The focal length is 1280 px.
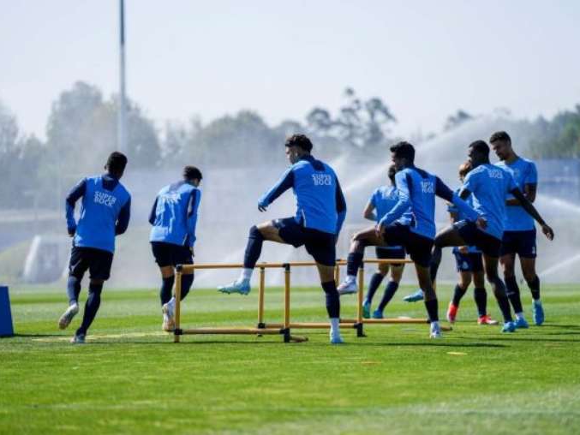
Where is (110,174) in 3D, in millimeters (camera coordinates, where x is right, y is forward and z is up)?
(-2093, 14902, 503)

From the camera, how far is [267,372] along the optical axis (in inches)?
422

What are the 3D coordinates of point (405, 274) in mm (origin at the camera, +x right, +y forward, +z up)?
(4450, 49181, -2192)

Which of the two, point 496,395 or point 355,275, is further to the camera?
point 355,275

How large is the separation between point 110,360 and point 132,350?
128 cm

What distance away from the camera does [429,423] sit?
770 centimetres

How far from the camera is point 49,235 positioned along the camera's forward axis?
77134 mm

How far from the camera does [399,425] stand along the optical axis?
300 inches

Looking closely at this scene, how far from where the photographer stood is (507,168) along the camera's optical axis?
16.8 metres

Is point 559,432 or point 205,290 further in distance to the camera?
point 205,290

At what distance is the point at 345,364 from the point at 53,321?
1051 centimetres

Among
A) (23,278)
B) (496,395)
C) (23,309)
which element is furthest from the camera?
(23,278)

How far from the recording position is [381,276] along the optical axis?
739 inches

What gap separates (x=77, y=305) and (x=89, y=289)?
0.89ft

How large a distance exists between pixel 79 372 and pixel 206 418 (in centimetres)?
319

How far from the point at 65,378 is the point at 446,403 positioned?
11.3ft

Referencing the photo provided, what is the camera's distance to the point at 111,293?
3677cm

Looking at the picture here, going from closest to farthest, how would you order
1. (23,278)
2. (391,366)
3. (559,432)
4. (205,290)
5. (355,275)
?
(559,432) → (391,366) → (355,275) → (205,290) → (23,278)

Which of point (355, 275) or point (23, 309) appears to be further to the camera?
point (23, 309)

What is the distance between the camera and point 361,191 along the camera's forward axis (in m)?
65.3

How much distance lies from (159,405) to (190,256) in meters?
7.92

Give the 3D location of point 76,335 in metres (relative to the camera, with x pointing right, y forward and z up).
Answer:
(-2.46, 14.77, -1.36)

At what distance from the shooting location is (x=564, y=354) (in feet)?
40.3
